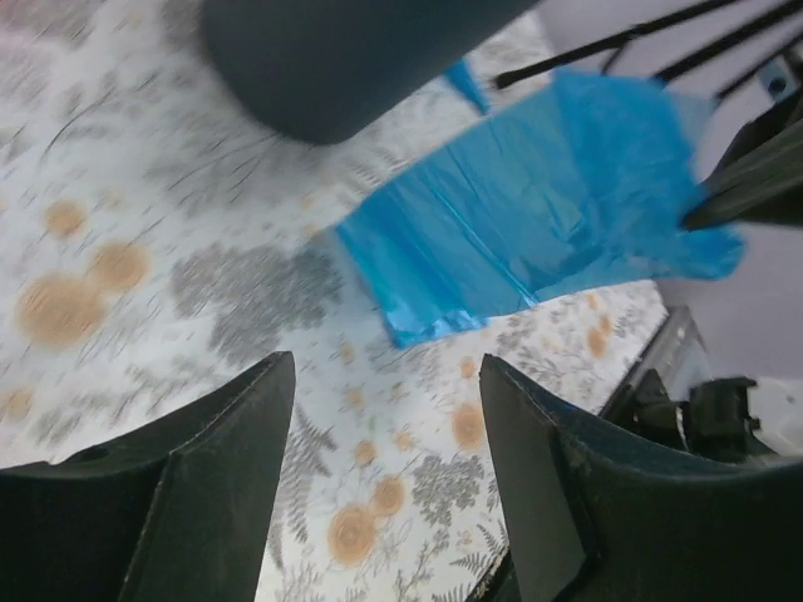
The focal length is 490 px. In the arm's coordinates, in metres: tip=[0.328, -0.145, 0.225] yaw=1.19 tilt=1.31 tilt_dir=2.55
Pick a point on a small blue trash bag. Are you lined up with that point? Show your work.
Small blue trash bag: at (561, 197)
Spot straight below the gripper: (186, 425)
Error right in the picture ≈ 0.059 m
Error up in the picture ≈ 0.068 m
Picture right, in the arm's axes = (cos(yaw), sin(yaw)) = (cos(1.19), sin(1.19)) = (0.372, 0.928)
Picture up, in the arm's axes = (-sin(yaw), cos(yaw)) = (-0.928, 0.372)
Move = error right * picture right + error up * picture up = 0.059 * (0.372, 0.928) + 0.068 * (-0.928, 0.372) = (-0.041, 0.080) m
Target = tip + move = (0.328, -0.145) + (-0.041, 0.080) = (0.287, -0.065) m
Distance to move = sqrt((-0.041)^2 + 0.080^2) = 0.090 m
Lined up (within 0.02 m)? 0.090 >= 0.02, so no
